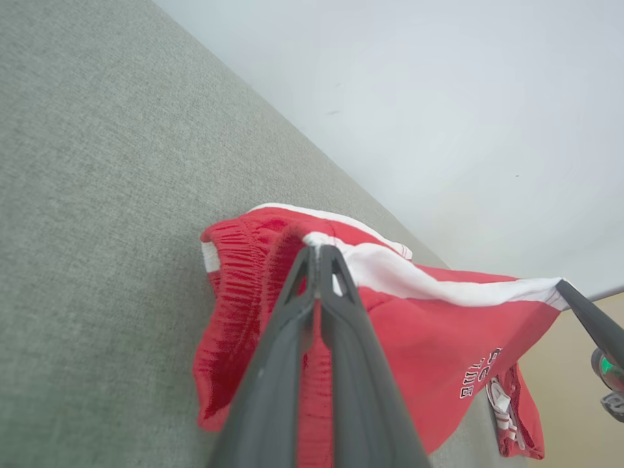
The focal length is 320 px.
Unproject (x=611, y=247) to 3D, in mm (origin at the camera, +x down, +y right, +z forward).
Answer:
(39, 869, 874)

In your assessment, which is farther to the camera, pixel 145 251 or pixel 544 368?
pixel 544 368

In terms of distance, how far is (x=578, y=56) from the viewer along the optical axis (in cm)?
48.9

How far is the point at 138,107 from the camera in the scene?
0.603ft

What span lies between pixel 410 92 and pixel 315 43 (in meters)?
0.174

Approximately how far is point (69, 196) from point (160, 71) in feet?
0.427

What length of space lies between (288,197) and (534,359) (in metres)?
1.403

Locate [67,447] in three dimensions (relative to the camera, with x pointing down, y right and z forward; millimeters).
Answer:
(70, -80, 96)

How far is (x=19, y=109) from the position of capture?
130 millimetres

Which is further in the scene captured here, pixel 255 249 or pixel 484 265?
pixel 484 265

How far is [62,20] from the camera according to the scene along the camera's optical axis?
17.2 cm

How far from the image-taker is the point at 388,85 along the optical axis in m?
0.511

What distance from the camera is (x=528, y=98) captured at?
53.9 cm

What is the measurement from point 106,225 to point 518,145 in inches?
27.80

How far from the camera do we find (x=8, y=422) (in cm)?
8.8

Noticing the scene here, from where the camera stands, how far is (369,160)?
2.028 ft

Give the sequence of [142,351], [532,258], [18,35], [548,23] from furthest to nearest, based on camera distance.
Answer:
[532,258], [548,23], [18,35], [142,351]

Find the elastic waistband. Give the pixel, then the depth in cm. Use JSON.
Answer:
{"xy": [234, 305], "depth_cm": 14.1}
